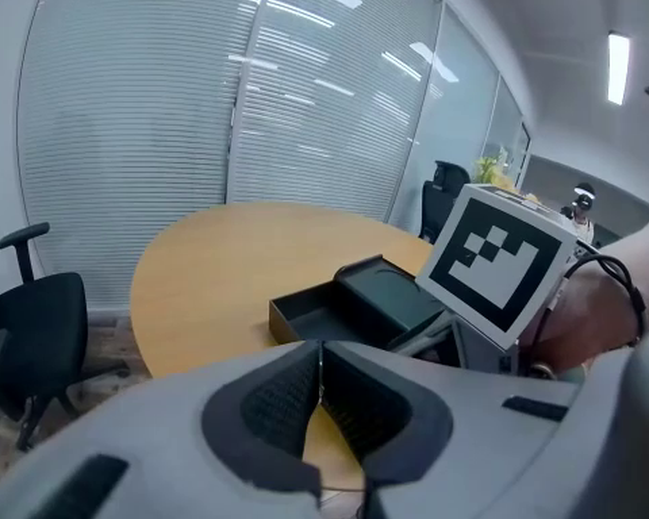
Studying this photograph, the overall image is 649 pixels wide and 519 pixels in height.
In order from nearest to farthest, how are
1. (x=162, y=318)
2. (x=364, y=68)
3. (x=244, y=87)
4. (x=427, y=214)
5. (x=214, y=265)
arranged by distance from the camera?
(x=162, y=318) < (x=214, y=265) < (x=244, y=87) < (x=364, y=68) < (x=427, y=214)

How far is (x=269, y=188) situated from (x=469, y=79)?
5.990 feet

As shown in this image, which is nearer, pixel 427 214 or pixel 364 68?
pixel 364 68

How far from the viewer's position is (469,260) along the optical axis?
109 millimetres

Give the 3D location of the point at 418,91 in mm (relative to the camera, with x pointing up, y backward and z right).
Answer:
(1052, -983, 606)

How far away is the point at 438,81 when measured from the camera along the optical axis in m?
0.996

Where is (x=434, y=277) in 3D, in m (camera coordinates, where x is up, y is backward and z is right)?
(-0.013, -0.125, 0.072)

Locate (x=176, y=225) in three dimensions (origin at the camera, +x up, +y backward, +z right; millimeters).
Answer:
(92, -493, -419)

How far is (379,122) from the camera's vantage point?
3.293 ft

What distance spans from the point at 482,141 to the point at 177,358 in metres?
2.530

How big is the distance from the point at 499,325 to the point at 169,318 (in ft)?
1.170

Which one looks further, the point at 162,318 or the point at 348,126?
the point at 348,126

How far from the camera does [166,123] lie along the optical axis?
58.3cm

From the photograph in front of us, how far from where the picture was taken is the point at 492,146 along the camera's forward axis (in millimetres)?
1663

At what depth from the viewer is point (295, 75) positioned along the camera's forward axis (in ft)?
2.278

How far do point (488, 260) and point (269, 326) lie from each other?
263 mm

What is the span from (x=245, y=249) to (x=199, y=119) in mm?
654

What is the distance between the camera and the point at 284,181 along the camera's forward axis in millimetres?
963

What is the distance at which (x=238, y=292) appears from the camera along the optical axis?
13.13 inches

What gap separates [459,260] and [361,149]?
1137mm

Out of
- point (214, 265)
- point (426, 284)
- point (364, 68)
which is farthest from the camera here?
point (364, 68)

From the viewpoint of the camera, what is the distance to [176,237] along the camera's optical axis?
43.8 cm
